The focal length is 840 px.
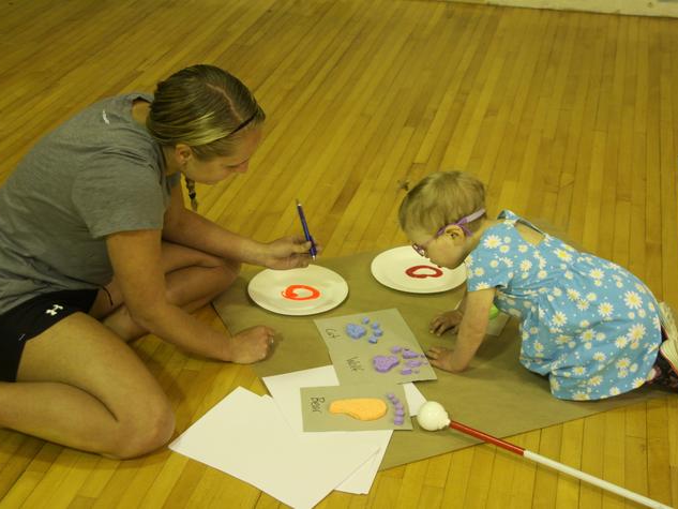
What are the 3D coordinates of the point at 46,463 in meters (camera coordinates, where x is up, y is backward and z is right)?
(-0.41, -1.65, -0.57)

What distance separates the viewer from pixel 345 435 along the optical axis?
1.70 m

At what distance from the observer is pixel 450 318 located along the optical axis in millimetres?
1987

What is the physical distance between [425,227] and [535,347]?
0.36 meters

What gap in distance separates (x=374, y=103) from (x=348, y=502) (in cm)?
195

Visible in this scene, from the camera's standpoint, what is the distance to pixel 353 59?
3607mm

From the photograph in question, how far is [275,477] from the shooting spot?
1.61 meters

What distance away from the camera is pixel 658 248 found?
2.32 metres

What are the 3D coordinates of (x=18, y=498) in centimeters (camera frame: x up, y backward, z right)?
(-46, -157, -60)

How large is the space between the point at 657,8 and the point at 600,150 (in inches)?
63.6

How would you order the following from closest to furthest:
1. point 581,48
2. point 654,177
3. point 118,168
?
point 118,168 < point 654,177 < point 581,48

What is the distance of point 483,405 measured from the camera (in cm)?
178

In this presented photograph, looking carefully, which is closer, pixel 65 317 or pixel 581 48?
pixel 65 317

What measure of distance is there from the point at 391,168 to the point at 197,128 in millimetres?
1278

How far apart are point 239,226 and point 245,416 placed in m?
0.82

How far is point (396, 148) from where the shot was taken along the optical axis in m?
2.87

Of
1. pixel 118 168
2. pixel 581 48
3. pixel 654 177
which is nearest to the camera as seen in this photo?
pixel 118 168

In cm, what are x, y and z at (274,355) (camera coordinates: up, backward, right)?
(-23, -193, -15)

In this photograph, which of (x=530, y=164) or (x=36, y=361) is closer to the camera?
(x=36, y=361)

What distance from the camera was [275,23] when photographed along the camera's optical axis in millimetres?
4004

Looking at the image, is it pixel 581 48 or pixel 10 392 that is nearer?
pixel 10 392

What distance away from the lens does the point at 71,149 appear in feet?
5.23

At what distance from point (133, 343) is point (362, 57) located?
2056mm
